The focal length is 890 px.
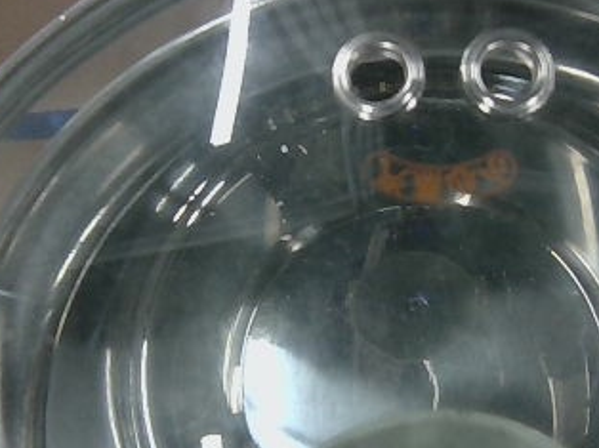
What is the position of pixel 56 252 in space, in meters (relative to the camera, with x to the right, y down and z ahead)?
(-0.057, 0.007, 0.213)

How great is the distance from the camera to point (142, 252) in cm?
22.5

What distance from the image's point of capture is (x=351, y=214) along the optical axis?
0.231m

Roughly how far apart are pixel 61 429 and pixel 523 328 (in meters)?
0.121

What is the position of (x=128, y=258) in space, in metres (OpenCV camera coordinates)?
(-0.042, 0.009, 0.223)

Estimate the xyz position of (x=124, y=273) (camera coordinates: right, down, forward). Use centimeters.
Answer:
(-4.3, 1.2, 22.4)

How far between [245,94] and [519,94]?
0.065 m

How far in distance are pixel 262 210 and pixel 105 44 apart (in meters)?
0.057

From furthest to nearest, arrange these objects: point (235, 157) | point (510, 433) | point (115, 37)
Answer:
point (235, 157), point (115, 37), point (510, 433)

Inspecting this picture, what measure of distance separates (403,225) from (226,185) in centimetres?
4.7

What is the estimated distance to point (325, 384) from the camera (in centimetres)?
23.1

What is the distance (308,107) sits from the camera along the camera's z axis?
217 mm

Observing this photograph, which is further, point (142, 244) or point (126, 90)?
point (142, 244)

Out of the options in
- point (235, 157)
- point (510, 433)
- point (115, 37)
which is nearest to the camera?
point (510, 433)

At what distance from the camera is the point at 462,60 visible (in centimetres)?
20.8

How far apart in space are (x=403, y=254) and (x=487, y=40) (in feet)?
0.195

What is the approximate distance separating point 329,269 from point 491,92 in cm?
6.2

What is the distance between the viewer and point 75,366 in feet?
0.732

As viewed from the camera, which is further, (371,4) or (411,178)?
(411,178)

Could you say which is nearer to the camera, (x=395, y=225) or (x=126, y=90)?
(x=126, y=90)

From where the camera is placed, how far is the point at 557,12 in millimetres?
198

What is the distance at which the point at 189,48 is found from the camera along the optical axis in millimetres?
203

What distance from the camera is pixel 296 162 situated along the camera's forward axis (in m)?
0.224
